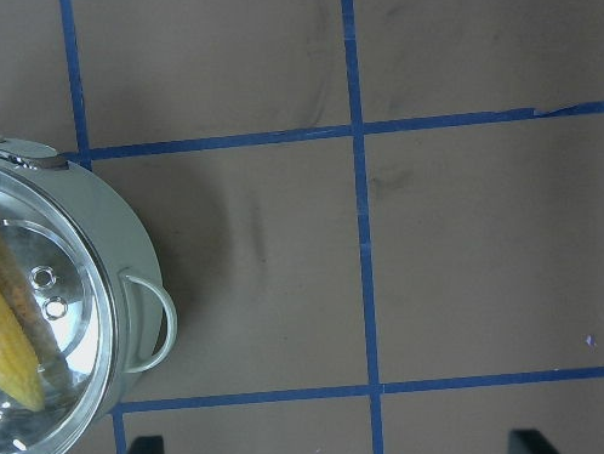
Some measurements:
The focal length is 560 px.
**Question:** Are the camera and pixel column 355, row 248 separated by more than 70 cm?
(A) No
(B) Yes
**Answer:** (A) No

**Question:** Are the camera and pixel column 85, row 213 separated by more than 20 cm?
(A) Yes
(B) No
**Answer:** (A) Yes

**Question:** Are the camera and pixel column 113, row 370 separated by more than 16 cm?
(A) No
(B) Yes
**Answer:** (B) Yes

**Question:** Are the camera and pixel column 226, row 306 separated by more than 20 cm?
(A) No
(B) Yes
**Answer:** (B) Yes

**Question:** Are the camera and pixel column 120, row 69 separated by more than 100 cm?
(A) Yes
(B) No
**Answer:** (B) No

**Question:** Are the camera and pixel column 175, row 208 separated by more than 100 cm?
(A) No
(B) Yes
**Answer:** (A) No

